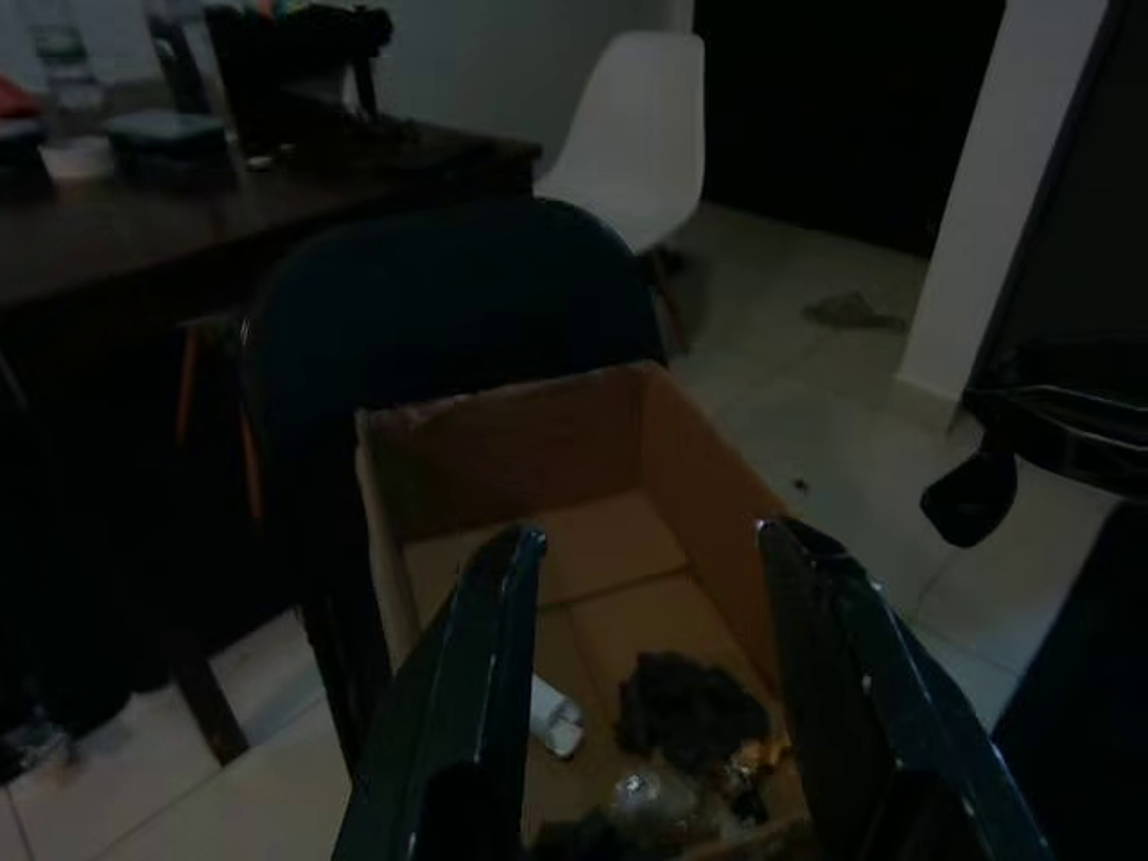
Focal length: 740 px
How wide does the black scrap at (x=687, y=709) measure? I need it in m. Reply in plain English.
0.102m

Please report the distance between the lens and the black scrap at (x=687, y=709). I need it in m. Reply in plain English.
It's roughly 0.540m from the lens.

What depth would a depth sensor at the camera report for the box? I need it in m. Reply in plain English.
Around 0.795m.

